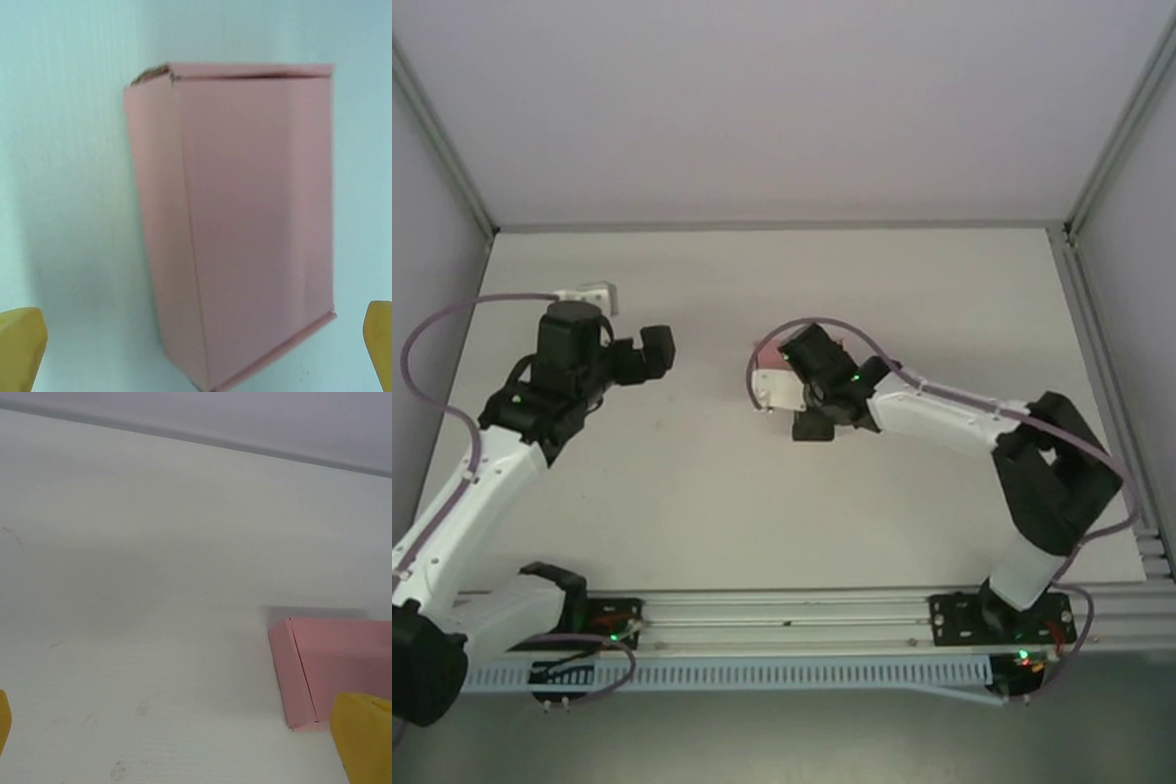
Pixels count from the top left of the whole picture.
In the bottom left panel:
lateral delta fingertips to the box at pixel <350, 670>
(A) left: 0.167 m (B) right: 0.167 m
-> (B) right: 0.167 m
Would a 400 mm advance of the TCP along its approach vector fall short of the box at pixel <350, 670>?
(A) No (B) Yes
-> (A) No
